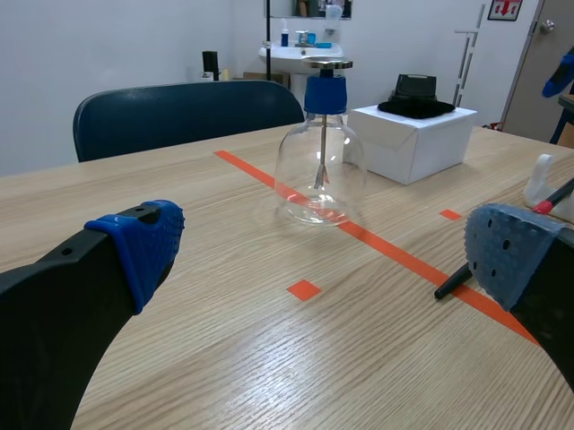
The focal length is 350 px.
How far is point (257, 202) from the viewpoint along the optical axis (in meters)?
0.402

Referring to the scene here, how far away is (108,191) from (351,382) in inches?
13.87

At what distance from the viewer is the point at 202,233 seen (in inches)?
13.46

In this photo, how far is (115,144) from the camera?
0.542 metres

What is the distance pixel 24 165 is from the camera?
1.681 meters

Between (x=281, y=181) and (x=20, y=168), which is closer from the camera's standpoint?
(x=281, y=181)

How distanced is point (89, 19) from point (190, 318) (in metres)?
1.903

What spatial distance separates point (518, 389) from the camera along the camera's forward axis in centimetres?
20.6

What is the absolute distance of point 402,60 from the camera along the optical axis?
2.480m

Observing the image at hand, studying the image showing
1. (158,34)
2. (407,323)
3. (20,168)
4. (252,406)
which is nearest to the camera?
(252,406)

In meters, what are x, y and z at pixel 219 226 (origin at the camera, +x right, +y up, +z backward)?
(-0.071, -0.005, -0.355)

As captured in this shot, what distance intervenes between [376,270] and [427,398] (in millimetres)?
119

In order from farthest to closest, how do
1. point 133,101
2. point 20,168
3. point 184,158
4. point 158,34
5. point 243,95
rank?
point 158,34 → point 20,168 → point 243,95 → point 133,101 → point 184,158

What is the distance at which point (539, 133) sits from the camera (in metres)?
2.457

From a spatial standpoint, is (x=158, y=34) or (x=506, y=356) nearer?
(x=506, y=356)

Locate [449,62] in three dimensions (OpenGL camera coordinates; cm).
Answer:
(113.7, 113.6, -249.0)

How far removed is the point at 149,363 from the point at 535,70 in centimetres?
295.2

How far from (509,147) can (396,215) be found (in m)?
0.385

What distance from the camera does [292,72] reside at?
190.9 centimetres

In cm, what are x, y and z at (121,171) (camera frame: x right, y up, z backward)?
(-22.4, 6.6, -46.5)

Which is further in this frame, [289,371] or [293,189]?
[293,189]

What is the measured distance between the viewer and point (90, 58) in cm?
167.6

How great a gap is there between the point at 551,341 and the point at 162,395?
186 mm
